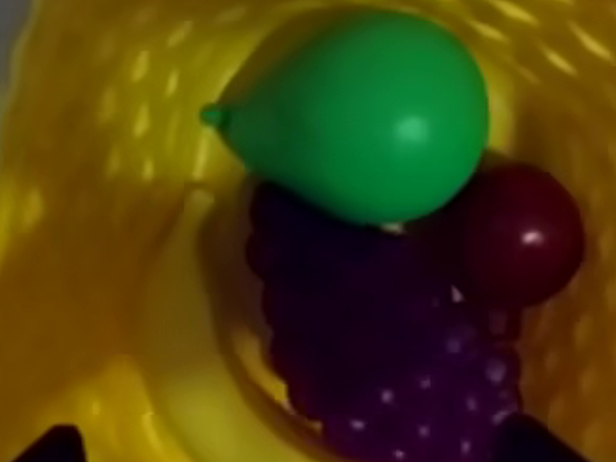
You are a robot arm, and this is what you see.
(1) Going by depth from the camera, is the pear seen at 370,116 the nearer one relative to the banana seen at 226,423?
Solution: Yes.
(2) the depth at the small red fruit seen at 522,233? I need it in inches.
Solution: Roughly 8.7 inches.
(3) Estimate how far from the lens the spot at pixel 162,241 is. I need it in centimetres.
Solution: Roughly 23.8 centimetres.
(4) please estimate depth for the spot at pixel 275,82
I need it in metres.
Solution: Roughly 0.211 metres.
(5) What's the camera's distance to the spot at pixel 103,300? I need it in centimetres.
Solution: Roughly 22.5 centimetres.
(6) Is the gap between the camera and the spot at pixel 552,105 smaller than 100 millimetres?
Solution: No.
